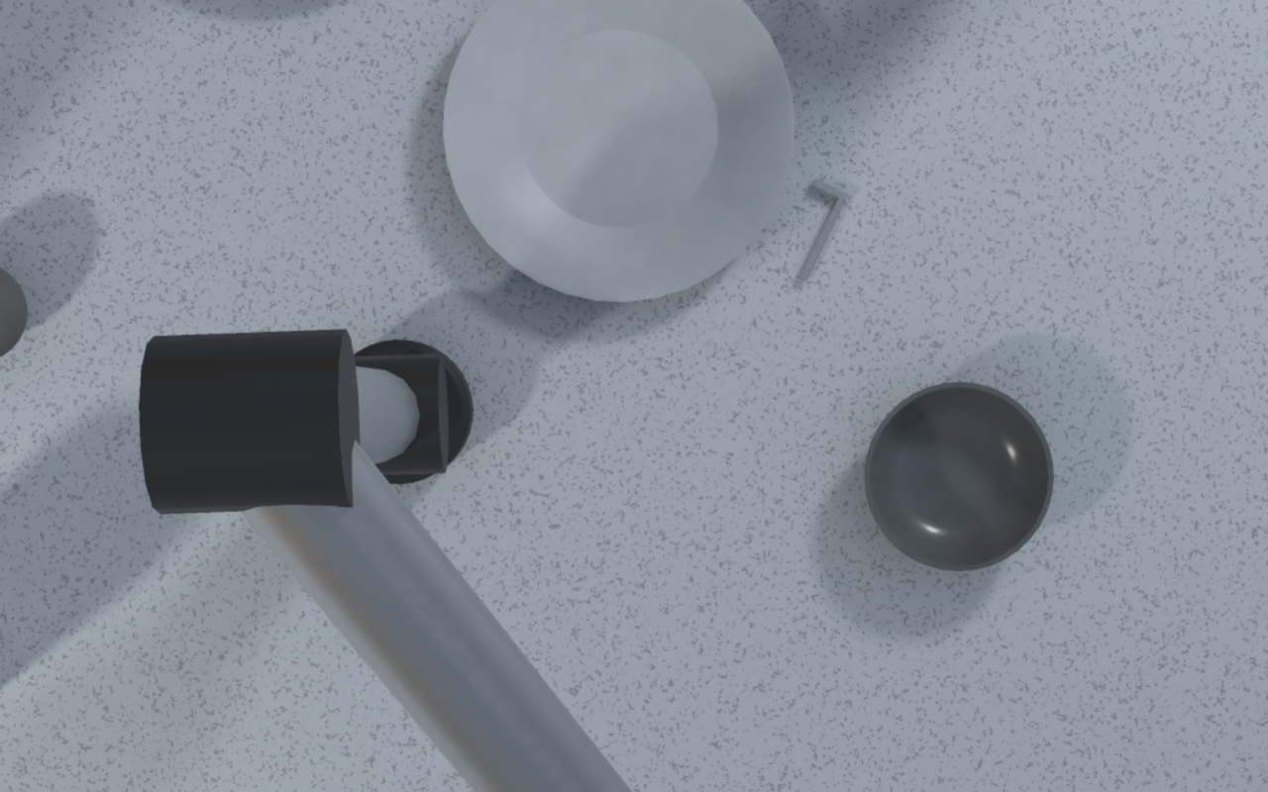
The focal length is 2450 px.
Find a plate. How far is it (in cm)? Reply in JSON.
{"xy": [618, 140], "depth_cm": 138.4}
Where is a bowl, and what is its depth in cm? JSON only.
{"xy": [959, 476], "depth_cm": 138.6}
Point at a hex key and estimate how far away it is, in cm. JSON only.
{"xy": [825, 227], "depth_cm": 138.3}
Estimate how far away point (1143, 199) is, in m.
1.39
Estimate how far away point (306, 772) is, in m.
1.39
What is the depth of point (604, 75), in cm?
138.3
